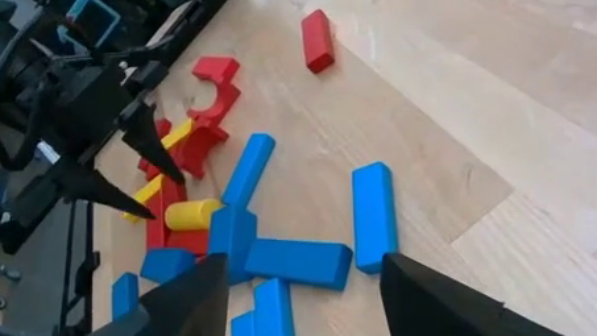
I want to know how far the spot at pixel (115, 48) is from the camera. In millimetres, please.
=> 2587
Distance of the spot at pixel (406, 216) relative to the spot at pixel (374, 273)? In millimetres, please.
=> 43
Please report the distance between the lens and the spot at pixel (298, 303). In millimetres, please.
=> 304
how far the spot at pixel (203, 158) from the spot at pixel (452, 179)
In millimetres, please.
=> 298
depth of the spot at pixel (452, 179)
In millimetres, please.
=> 277
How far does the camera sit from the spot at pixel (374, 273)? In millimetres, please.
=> 278
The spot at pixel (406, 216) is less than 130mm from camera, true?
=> no
